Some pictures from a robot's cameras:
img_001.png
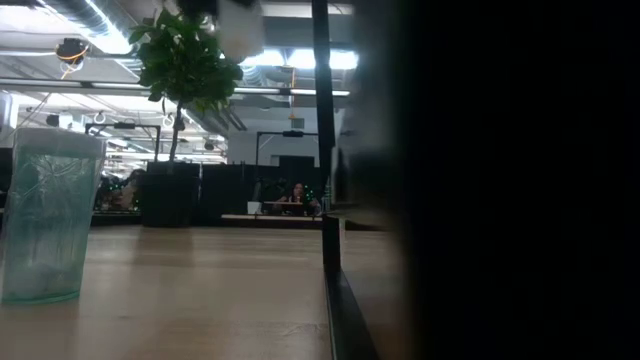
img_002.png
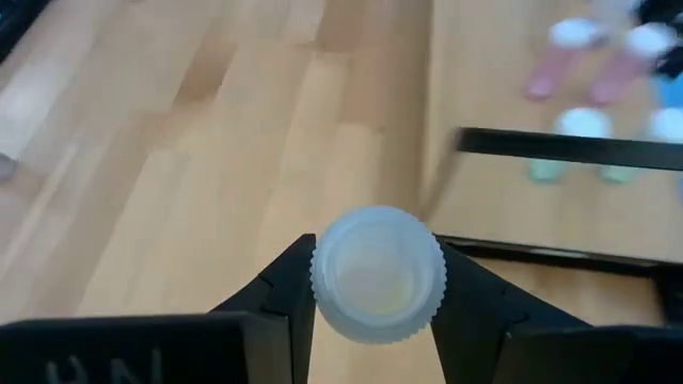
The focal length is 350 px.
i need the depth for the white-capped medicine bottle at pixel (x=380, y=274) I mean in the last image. roughly 79 millimetres
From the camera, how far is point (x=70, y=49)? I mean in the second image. roughly 438 millimetres
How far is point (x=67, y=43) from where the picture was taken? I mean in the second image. roughly 444 millimetres
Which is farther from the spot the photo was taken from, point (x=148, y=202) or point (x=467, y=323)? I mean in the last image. point (x=148, y=202)
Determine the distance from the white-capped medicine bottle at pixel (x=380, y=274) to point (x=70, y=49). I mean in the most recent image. roughly 548 millimetres
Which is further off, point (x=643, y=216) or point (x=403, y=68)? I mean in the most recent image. point (x=403, y=68)
